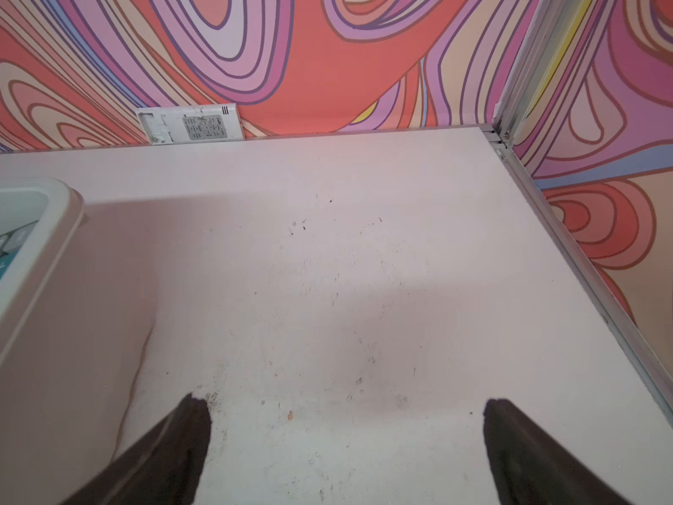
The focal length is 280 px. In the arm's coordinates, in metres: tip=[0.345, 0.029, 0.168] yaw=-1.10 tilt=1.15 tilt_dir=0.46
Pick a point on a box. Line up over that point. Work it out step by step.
Box: pixel (63, 207)
Where the gripper would land: (345, 465)
Offset right in the image ≈ -0.173 m
Offset up in the image ≈ 0.105 m
Image right, in the arm's axes = (cos(yaw), sin(yaw)) = (cos(-1.10), sin(-1.10)) = (0.454, -0.891)
Image up, in the arm's axes = (-sin(yaw), cos(yaw)) = (0.891, 0.454)
Move = offset right * image right + offset up * image up = -0.173 * (0.454, -0.891) + 0.105 * (0.891, 0.454) = (0.015, 0.202) m
Goal = tip + move = (0.345, 0.029) + (0.015, 0.202) = (0.360, 0.231) m
Distance to move = sqrt(0.015^2 + 0.202^2) = 0.203 m
Lined up before the move (within 0.02 m)? 0.203 >= 0.02, so no
